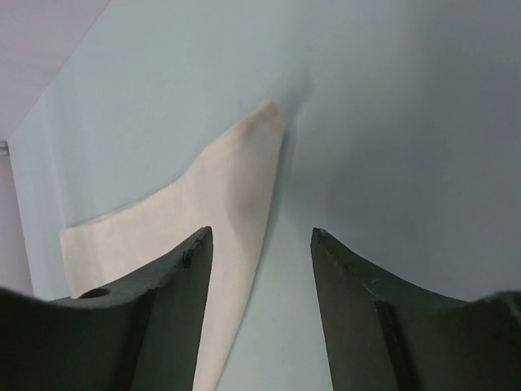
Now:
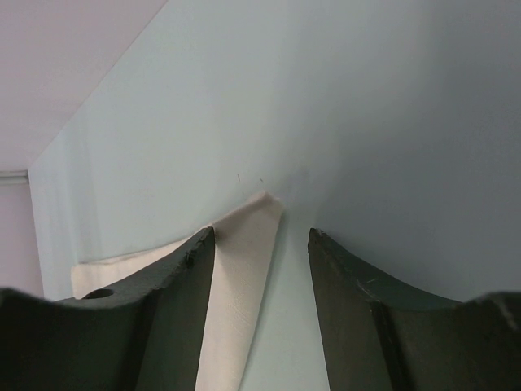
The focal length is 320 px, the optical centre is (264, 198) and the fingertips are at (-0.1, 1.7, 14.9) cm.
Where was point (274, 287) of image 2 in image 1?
[275, 225]
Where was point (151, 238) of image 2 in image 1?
[148, 185]
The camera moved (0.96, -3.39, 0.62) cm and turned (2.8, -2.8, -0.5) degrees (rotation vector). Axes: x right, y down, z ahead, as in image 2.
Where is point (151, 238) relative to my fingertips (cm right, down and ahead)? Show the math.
Same point in image 1: (148, 185)
Lens distortion: small
Corrected for the turn = (148, 185) rotated by (-2.8, 2.8, 0.5) degrees = (166, 200)
Disparity in y = 200 - 238 = -38 px
Pixels from centre = 200 - 198 = 2 px
Depth = (focal length · move down - pixels from centre · move ahead) / disparity = (320 · (-3.39) - 2 · 0.62) / (-38) = (-1084.8 - 1.24) / (-38) = -1086.04 / (-38) = 28.6 cm
Right of the camera = (x - centre x) · depth / focal length = (151 - 264) · 28.6 / 320 = -10.1 cm
Down from the camera = (y - centre y) · depth / focal length = (238 - 198) · 28.6 / 320 = 3.6 cm
Offset = (right, down, depth) - fingertips = (-10.1, 3.6, 28.6) - (-0.1, 1.7, 14.9) = (-10.0, 1.9, 13.7) cm
Between the fingers? no
